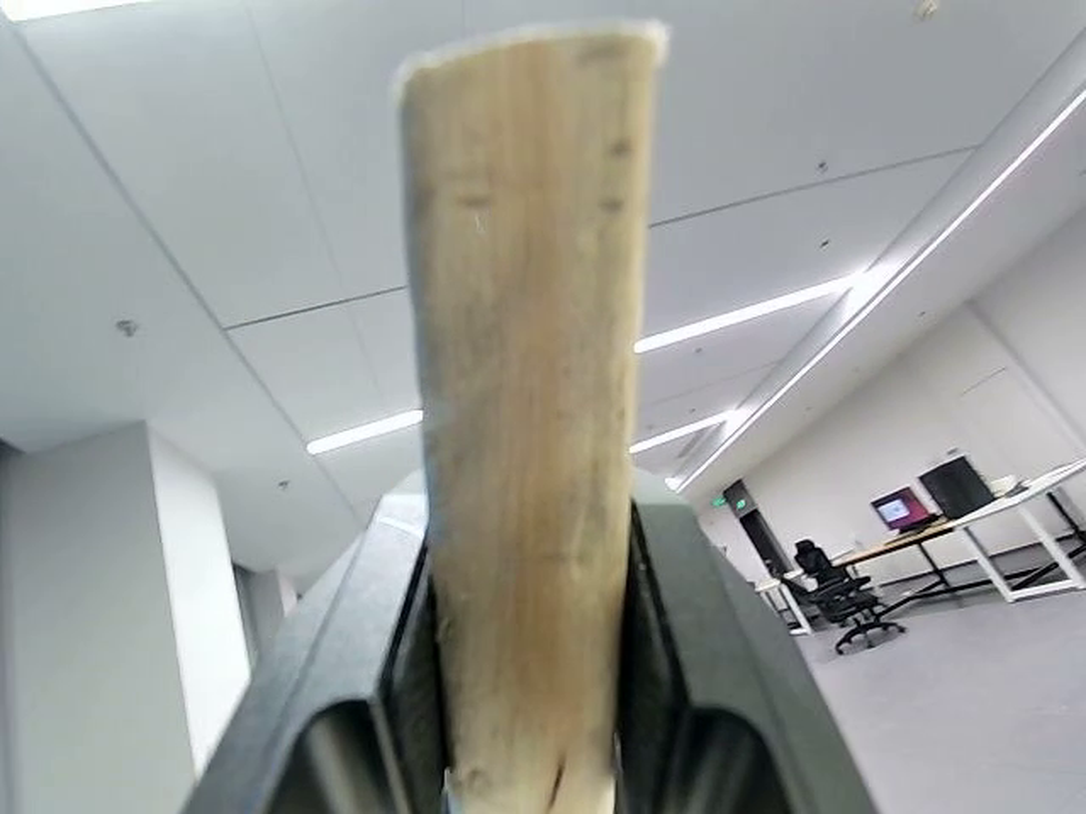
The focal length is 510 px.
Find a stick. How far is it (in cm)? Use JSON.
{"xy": [526, 131], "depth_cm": 5.2}
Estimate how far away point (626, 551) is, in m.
0.064
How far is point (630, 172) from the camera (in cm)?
5.4
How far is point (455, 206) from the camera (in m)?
0.054
